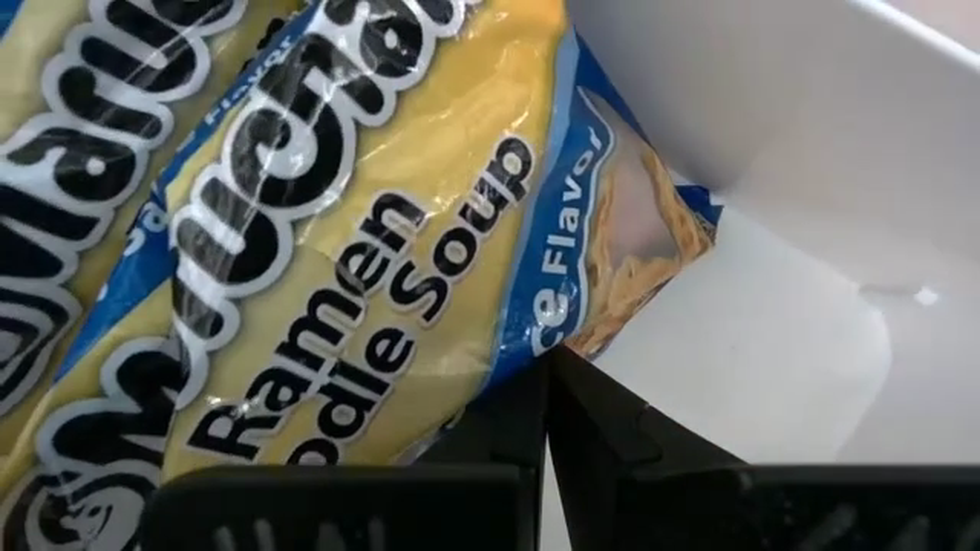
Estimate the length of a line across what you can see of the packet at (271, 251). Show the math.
Real size ≈ 5.5 cm
Edge pixels: (188, 142), (417, 443)
Apparent size = √((417 − 188)² + (443 − 142)²) = 378 px
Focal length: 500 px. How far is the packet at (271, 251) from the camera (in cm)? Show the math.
Depth = focal length × real size ÷ apparent size = 500 × 5.5 ÷ 378 = 7.3 cm
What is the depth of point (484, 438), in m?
0.065
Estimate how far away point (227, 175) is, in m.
0.066
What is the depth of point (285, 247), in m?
0.067
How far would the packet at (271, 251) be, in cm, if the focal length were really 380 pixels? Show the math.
Depth = focal length × real size ÷ apparent size = 380 × 5.5 ÷ 378 = 5.5 cm
